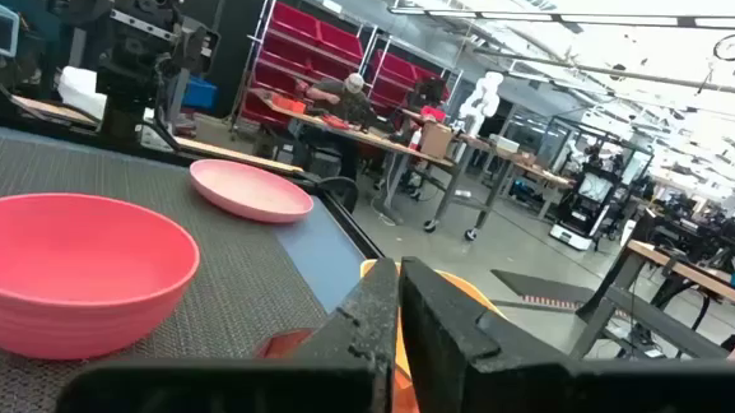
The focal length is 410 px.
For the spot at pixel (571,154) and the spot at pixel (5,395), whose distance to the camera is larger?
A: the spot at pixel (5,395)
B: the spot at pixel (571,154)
B

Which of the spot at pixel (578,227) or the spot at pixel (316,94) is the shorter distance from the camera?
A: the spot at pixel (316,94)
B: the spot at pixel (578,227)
A

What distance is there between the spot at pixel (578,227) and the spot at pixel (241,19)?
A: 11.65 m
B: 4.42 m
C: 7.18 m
B

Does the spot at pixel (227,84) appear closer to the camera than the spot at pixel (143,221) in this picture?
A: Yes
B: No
B

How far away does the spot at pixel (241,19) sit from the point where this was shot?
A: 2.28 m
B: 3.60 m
B

